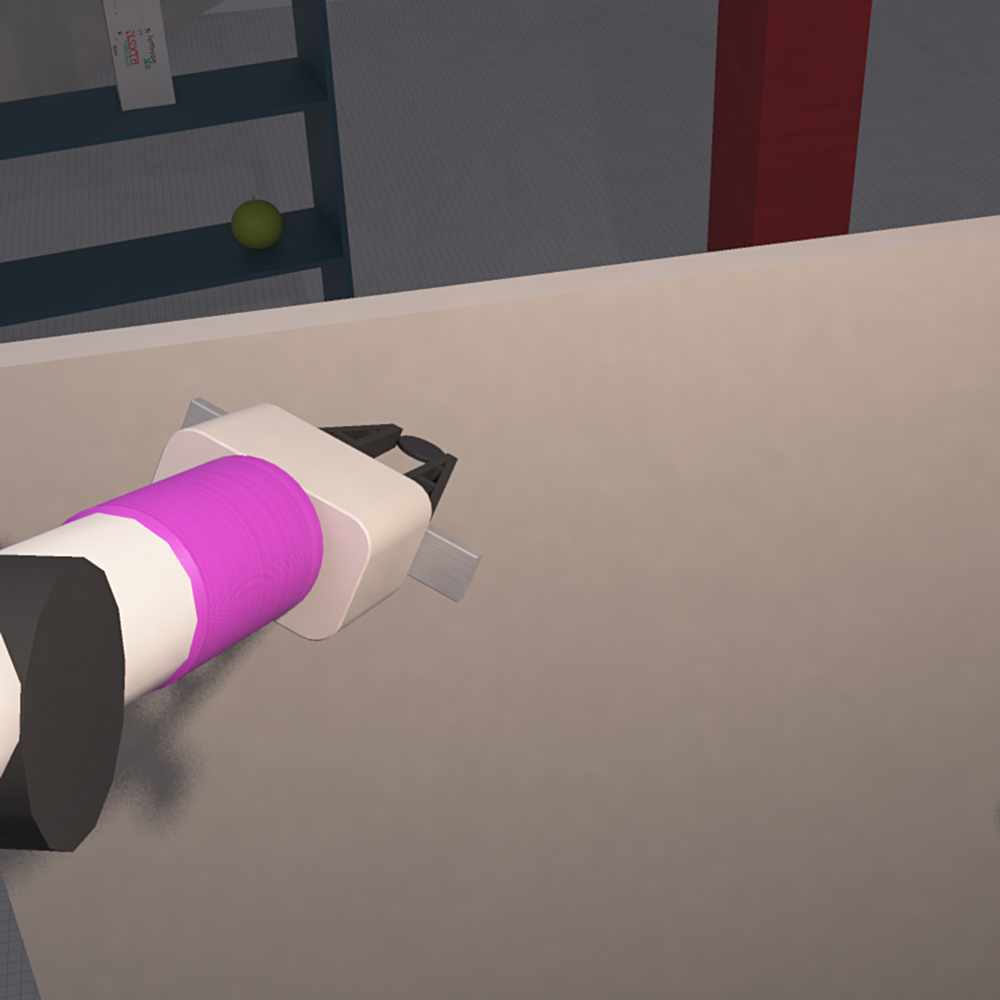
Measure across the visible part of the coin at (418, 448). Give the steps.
Physical size ≈ 1.6 cm
Edges: (398, 438), (436, 457)
Size in the image = √((436 − 398)² + (457 − 438)²) = 42 px
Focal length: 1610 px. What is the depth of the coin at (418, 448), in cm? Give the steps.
Depth = focal length × physical size ÷ size in the image = 1610 × 1.6 ÷ 42 = 61.3 cm
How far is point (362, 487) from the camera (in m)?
0.47
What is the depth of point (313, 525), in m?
0.44
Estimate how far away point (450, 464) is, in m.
0.56
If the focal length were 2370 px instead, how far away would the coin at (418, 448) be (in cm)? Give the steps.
Depth = focal length × physical size ÷ size in the image = 2370 × 1.6 ÷ 42 = 90.3 cm
